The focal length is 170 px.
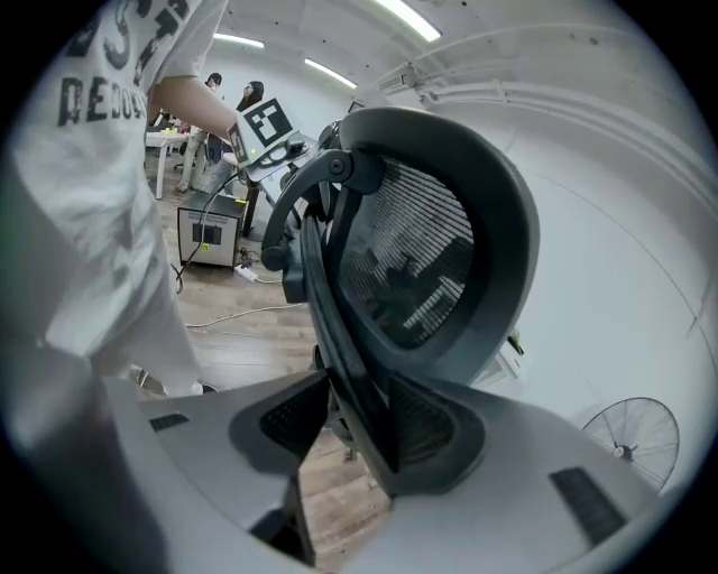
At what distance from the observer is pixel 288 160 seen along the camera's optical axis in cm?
21.2

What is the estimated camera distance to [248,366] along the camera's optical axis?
0.805 metres

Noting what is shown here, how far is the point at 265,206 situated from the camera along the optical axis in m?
2.279

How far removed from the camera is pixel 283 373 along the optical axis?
878 mm

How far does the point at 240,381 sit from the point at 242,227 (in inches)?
60.72

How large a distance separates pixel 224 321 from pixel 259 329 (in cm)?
23.6

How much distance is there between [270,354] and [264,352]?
44mm

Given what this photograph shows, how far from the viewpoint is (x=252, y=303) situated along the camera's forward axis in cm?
111.2

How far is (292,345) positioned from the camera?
104.5 centimetres

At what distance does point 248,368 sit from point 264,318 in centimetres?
36.8

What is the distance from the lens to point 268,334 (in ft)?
3.316

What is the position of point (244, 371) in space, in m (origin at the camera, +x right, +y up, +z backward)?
(-0.651, -0.481, -0.771)

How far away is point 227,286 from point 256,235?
2.848 ft

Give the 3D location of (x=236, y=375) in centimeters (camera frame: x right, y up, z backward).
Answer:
(-68.2, -49.1, -73.6)

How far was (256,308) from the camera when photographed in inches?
43.23

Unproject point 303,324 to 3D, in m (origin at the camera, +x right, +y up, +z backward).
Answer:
(-0.430, -0.293, -1.217)

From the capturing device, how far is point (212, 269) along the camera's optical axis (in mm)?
1097
